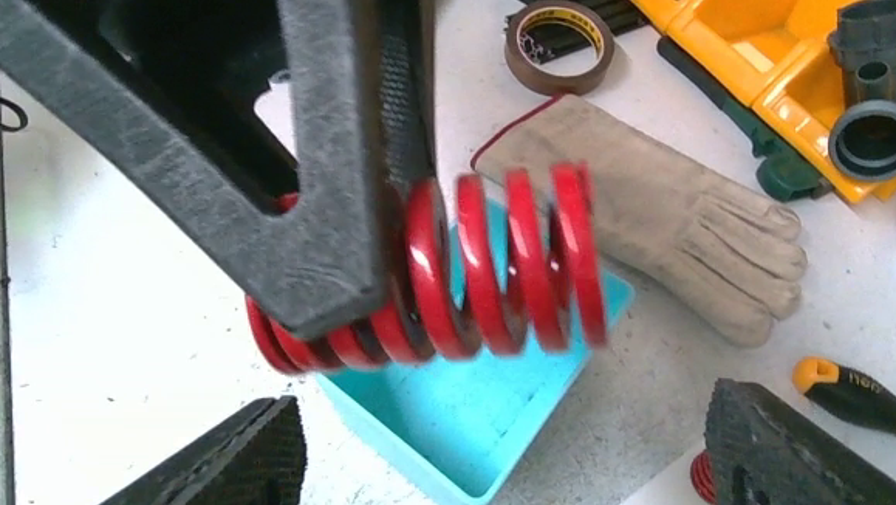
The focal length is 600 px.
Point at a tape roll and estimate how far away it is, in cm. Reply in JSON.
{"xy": [568, 13], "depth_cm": 56.5}
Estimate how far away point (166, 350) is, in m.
0.357
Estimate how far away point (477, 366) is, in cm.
36.6
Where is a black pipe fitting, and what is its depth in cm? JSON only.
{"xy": [878, 39], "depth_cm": 44.0}
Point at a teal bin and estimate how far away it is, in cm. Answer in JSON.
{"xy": [452, 423], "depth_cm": 34.1}
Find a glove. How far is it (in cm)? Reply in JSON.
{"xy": [672, 220], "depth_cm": 43.0}
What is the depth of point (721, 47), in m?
0.542
